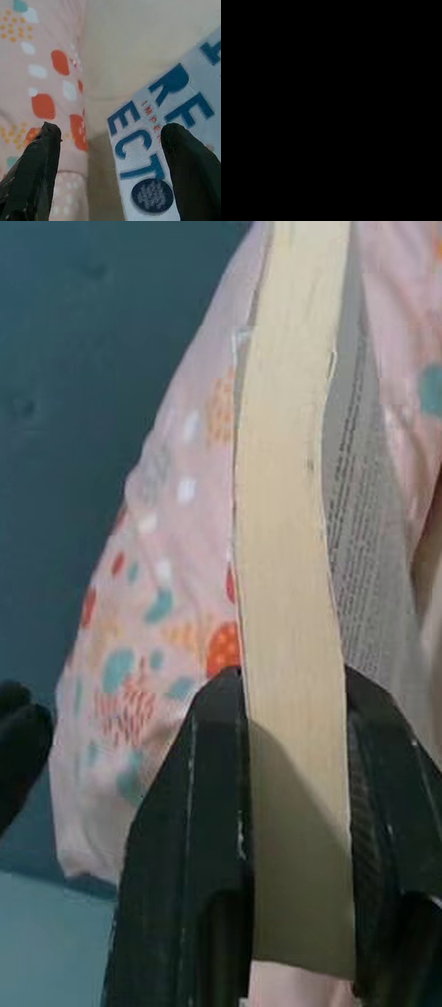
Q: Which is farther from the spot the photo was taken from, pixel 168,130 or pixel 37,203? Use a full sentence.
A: Seen from the camera, of pixel 168,130 and pixel 37,203 the further one is pixel 168,130.
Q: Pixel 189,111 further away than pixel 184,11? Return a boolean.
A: False
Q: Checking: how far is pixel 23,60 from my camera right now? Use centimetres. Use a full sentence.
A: Pixel 23,60 lies at roughly 26.6 centimeters from the camera.
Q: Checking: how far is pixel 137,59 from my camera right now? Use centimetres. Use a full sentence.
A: The distance between the lens and pixel 137,59 is 44.9 centimeters.
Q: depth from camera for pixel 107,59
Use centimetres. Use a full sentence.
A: The depth of pixel 107,59 is 44.9 centimeters.
